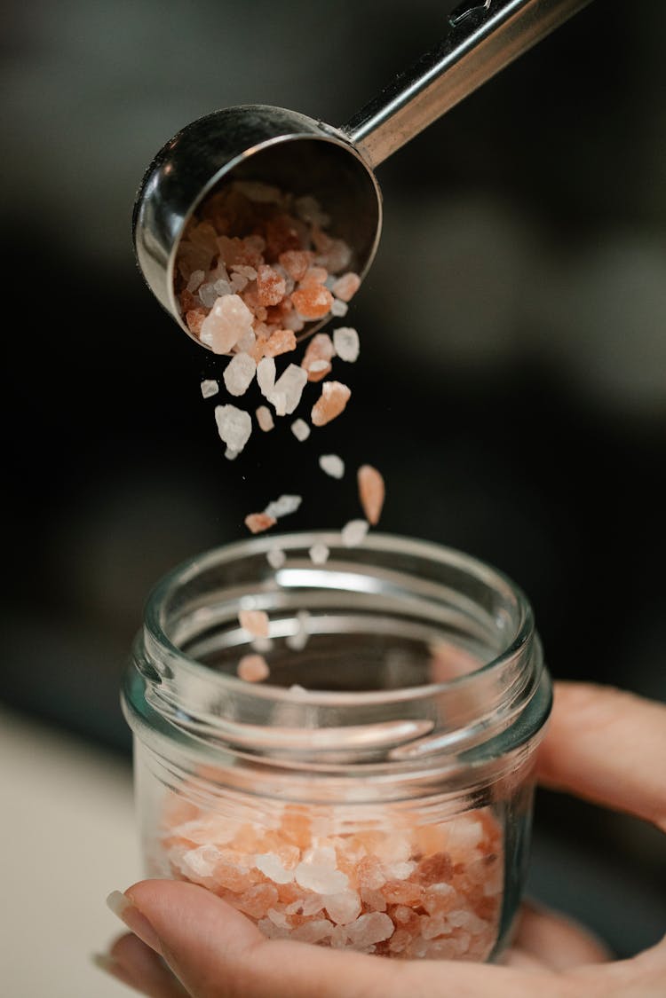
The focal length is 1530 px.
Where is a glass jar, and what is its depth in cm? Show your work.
Location: (342, 742)
Endpoints: (177, 569), (512, 919)
Span in pixels = sqrt((512 - 177)^2 + (919 - 569)^2) = 484 px
Physical span ≈ 7.4 cm
Distance = focal length * physical span / span in pixels = 1530 * 7.4 / 484 = 23.4 cm
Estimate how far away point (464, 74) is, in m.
0.221
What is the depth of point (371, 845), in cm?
22.6
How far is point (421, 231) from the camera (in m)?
0.285
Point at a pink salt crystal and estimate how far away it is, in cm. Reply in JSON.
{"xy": [225, 324], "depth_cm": 22.7}
